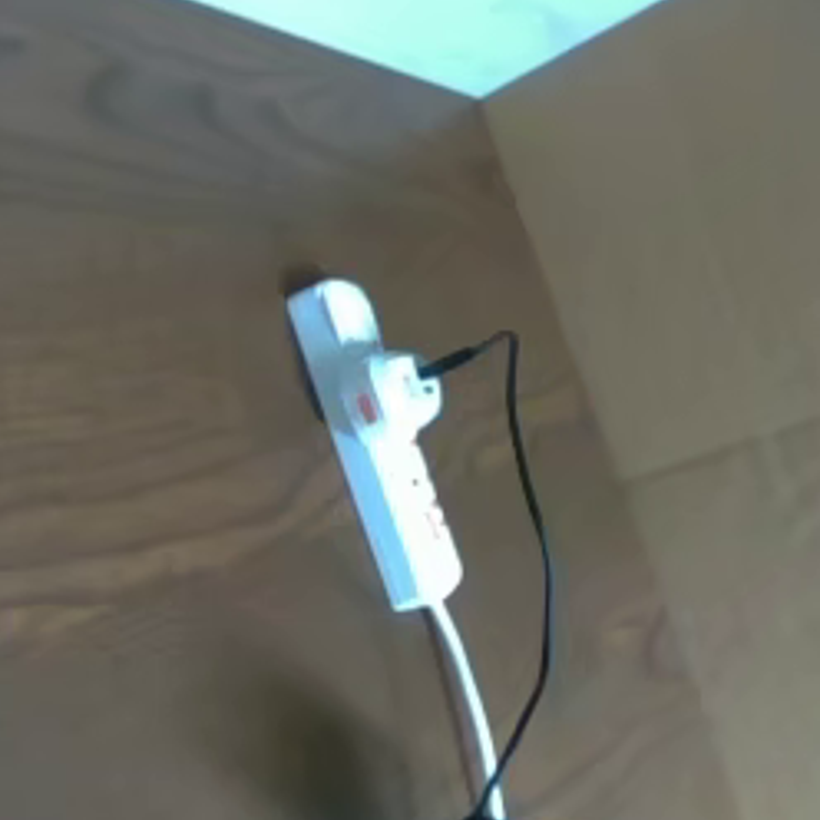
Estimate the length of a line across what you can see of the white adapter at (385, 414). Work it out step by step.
True size ~ 20.5 cm
Edges: (337, 280), (450, 591)
Size in pixels = sqrt((450 - 337)**2 + (591 - 280)**2) = 331 px
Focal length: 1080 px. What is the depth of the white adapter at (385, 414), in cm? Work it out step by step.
Distance from the camera = focal length * true size / size in pixels = 1080 * 20.5 / 331 = 66.9 cm
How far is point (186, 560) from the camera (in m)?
0.51
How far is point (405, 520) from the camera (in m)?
0.65
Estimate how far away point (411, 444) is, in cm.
67.9
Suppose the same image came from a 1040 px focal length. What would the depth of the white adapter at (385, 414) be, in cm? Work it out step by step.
Distance from the camera = focal length * true size / size in pixels = 1040 * 20.5 / 331 = 64.4 cm
